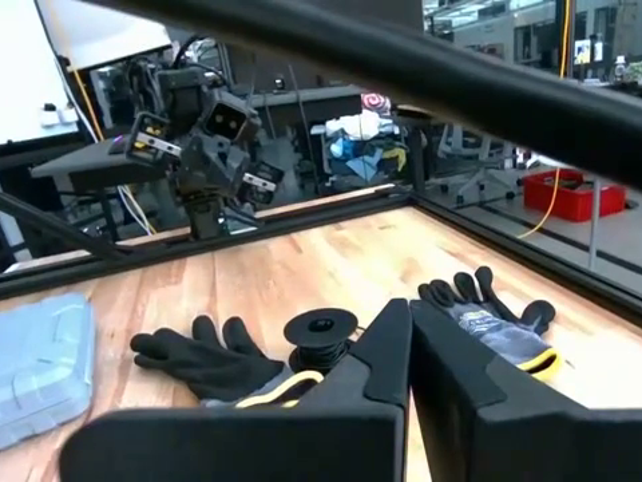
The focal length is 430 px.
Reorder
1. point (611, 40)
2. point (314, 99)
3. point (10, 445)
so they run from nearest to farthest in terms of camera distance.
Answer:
1. point (10, 445)
2. point (314, 99)
3. point (611, 40)

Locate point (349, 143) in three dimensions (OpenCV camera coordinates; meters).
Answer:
(0.215, -0.699, 3.119)

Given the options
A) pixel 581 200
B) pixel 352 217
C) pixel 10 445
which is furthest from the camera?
pixel 581 200

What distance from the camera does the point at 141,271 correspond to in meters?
0.720

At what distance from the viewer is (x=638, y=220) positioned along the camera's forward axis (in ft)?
8.021

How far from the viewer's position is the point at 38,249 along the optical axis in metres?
3.030

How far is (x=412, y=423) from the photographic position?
31.2 cm

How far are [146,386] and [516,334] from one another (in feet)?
1.096

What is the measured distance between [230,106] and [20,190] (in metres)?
2.978

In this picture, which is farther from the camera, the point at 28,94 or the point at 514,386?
the point at 28,94

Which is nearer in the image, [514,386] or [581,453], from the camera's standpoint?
[581,453]

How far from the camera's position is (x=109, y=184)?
1008 mm

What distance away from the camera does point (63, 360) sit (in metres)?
0.393

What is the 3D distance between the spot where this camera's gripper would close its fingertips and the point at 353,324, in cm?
28.8

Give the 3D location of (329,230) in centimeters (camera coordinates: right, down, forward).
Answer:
(1.7, -1.7, 75.6)

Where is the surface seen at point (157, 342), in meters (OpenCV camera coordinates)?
(-0.159, 0.099, 0.444)

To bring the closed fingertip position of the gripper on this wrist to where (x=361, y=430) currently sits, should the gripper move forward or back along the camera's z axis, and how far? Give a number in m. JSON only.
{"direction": "back", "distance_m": 0.073}

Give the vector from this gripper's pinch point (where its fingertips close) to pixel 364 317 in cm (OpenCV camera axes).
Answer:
(2.5, 6.4, 35.8)

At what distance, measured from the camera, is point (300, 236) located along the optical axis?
0.750m

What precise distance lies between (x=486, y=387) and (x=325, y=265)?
553 mm

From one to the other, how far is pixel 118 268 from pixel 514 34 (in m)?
4.132

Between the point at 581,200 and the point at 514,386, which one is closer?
the point at 514,386

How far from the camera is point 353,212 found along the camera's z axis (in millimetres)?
798

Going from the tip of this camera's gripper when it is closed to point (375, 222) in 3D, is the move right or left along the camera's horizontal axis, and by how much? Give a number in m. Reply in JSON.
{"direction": "right", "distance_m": 0.074}

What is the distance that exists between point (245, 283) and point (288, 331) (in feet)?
0.725

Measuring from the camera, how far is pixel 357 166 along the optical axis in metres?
3.143
